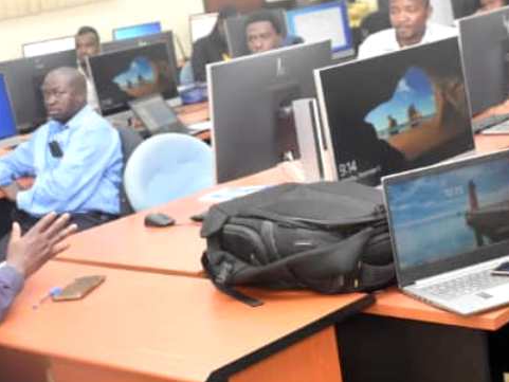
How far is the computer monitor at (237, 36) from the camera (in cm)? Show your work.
Opposite edges: (235, 15), (237, 57)
Real span ≈ 24.7 cm
Apparent span = √((237 − 235)² + (57 − 15)²) = 42 px
Focal length ≈ 1030 px
Distance = focal length × real span ÷ apparent span = 1030 × 24.7 ÷ 42 = 605.7 cm
